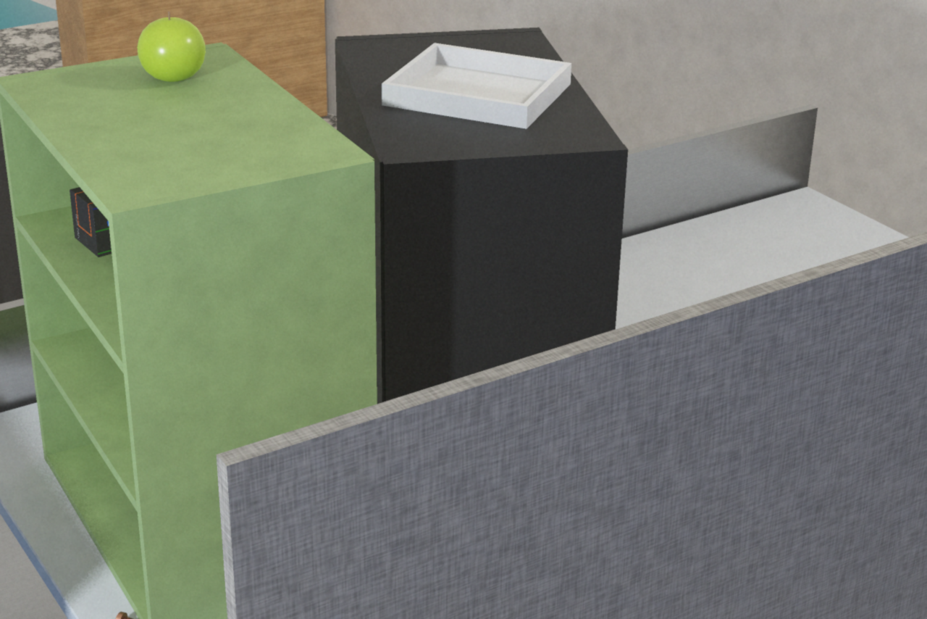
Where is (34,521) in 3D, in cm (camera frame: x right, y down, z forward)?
(-57.5, 28.4, 212.3)

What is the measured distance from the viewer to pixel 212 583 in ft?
6.270

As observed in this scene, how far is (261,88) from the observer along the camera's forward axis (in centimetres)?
196.6

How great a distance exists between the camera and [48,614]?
257.6cm

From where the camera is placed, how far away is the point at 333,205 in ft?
5.798

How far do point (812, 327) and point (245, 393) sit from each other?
2.097 ft

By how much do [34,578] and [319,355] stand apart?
3.079ft

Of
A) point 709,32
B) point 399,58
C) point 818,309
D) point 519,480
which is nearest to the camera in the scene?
point 519,480

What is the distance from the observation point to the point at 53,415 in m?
2.215

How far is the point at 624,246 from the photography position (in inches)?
113.96

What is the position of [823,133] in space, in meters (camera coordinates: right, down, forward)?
(0.945, -0.464, 4.169)

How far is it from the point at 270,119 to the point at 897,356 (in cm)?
77.3

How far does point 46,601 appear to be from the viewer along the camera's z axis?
2564mm

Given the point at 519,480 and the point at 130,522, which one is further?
the point at 130,522

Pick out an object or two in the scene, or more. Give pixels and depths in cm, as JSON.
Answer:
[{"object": "tray", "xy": [477, 85], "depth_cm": 212.6}]

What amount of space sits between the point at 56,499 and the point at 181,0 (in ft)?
10.260

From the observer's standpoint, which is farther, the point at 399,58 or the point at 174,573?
the point at 399,58

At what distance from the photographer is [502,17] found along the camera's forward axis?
481.2cm
